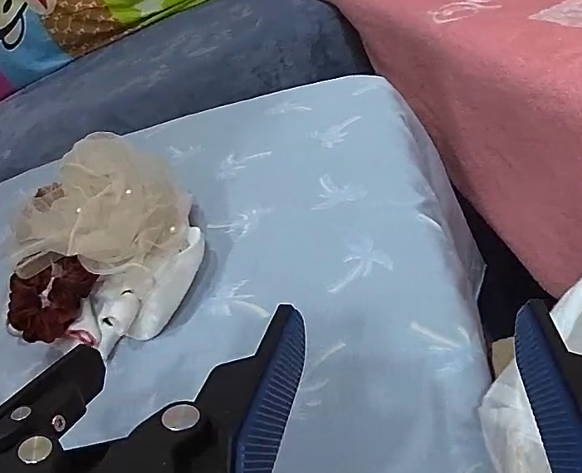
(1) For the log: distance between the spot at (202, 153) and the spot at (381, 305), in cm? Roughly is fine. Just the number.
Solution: 29
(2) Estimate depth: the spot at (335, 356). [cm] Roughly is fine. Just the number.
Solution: 30
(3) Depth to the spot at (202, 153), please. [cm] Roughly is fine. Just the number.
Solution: 53
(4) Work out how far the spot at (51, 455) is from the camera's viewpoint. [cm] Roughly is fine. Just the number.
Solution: 8
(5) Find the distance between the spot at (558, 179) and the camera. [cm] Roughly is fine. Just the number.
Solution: 41
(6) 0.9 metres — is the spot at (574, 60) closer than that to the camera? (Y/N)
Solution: Y
